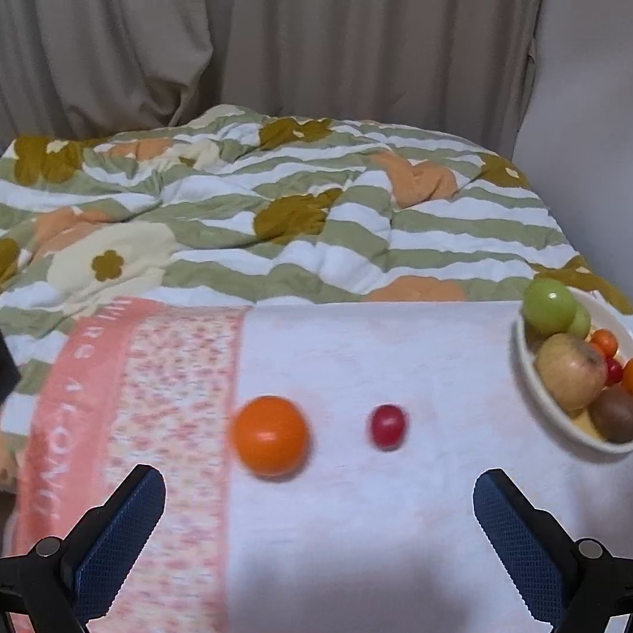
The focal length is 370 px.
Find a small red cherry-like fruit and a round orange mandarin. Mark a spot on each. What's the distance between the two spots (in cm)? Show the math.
Small red cherry-like fruit: at (388, 427), depth: about 26.9 cm
Round orange mandarin: at (270, 436), depth: about 24.3 cm
Gap across the image: about 8.4 cm
Depth gap = 26.9 - 24.3 = 2.6 cm
Distance = sqrt(gap across the image^2 + depth gap^2) = sqrt(8.4^2 + 2.6^2) = 8.8 cm
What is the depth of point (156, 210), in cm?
75.2
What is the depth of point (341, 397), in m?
0.306
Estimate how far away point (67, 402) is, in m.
0.276
